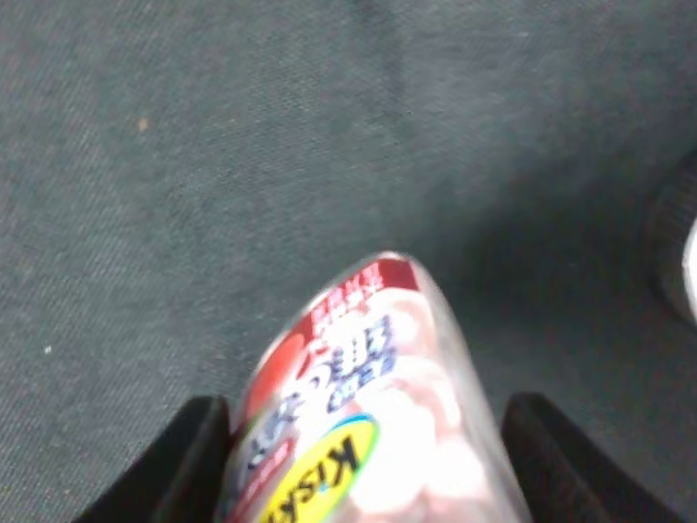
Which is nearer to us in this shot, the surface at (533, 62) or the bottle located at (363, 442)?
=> bottle located at (363, 442)
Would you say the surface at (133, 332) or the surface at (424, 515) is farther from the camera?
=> surface at (133, 332)
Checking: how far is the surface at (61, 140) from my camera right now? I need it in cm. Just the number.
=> 25.5
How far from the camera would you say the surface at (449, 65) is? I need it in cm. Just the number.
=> 26.0
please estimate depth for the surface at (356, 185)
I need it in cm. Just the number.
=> 27.0
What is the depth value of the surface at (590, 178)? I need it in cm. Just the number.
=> 27.7
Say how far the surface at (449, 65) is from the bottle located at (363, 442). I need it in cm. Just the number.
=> 19.3
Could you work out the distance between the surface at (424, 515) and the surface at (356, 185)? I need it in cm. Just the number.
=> 19.5
